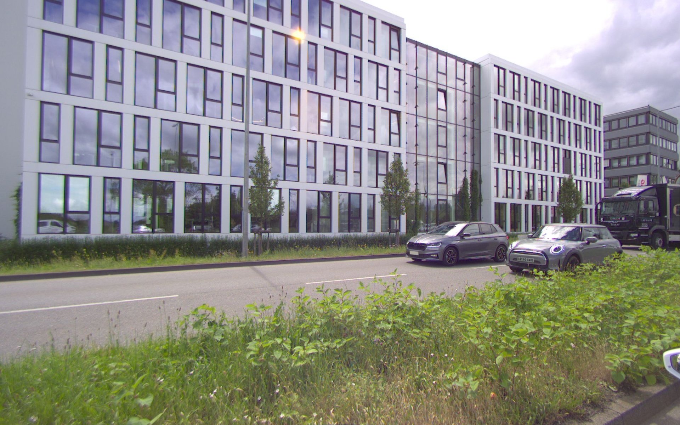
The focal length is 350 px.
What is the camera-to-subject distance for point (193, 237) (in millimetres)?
20520

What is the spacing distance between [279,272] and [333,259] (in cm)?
322

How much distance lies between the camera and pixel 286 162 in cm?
2473

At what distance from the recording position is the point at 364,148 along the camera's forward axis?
2798cm

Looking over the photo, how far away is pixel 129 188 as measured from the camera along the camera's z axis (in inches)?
770

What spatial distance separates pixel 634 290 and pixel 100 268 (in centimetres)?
1109

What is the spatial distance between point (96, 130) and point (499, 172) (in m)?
35.2

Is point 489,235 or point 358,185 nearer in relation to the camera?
point 489,235

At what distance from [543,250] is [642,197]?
15332mm

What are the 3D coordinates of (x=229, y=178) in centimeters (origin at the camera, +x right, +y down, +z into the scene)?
(-727, -228, 2245)

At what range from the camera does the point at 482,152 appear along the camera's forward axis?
37.0 metres

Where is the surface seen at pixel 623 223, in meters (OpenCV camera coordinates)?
(15.43, 0.46, 19.14)

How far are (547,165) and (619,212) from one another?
25.1 m

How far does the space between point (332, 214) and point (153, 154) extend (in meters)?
12.4

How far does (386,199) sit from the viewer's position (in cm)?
2385

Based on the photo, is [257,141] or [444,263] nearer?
[444,263]

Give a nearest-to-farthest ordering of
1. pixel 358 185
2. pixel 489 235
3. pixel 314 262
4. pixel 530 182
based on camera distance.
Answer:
pixel 314 262, pixel 489 235, pixel 358 185, pixel 530 182

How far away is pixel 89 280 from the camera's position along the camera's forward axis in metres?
7.81

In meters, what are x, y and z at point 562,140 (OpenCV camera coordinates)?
(27.87, -9.03, 44.22)

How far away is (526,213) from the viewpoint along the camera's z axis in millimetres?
39774

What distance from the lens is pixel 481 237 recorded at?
39.9 ft

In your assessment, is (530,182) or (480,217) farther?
(530,182)

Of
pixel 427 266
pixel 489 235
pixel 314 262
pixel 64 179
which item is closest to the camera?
pixel 427 266
